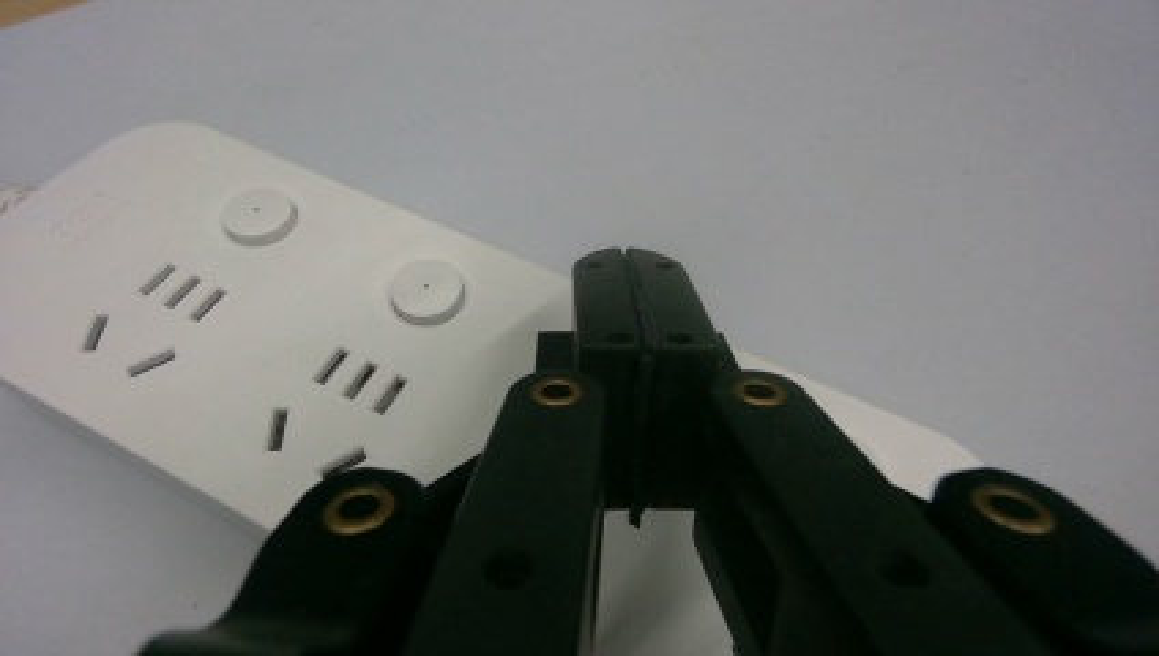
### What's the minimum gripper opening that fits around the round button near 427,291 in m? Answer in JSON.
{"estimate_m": 0.014}

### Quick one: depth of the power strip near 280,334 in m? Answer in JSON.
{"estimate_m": 0.114}

